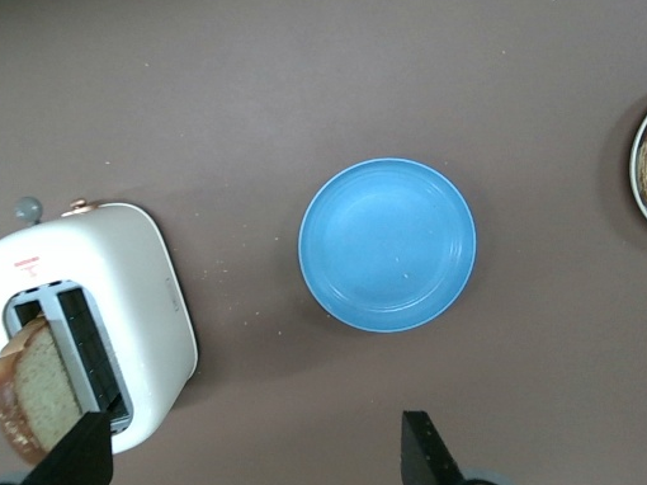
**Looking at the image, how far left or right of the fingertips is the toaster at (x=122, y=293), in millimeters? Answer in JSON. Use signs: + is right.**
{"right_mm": -140}

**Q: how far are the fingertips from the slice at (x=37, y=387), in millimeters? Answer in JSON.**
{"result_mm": 315}

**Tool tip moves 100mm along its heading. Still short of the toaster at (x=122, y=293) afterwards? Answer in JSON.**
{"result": true}

